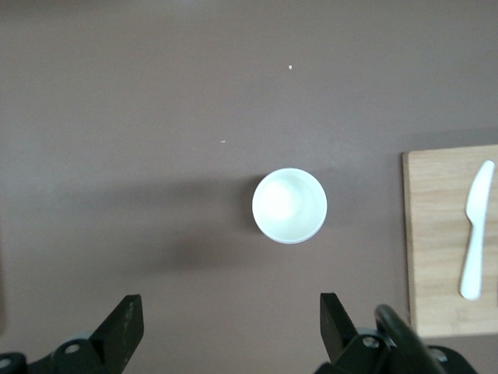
the white plastic knife seen at (x=475, y=229) offset left or right	29 centimeters to the right
gripper advance to level with the white plastic knife seen at (x=475, y=229)	20 centimeters
